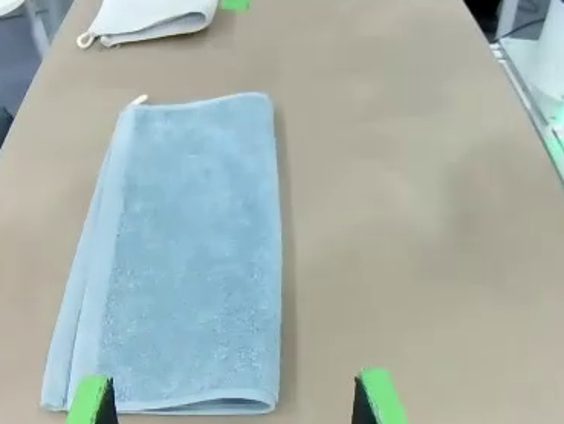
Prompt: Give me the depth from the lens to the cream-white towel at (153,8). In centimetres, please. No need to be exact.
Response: It's about 72 centimetres away.

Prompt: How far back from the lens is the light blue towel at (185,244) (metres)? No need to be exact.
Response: The depth is 0.47 metres.

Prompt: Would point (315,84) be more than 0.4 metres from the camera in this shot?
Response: Yes.

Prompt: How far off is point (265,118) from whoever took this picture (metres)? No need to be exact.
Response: Estimated at 0.58 metres.

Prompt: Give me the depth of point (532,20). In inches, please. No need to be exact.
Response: Close to 94 inches.

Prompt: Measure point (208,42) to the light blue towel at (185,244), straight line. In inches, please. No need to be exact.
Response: It's about 13 inches.

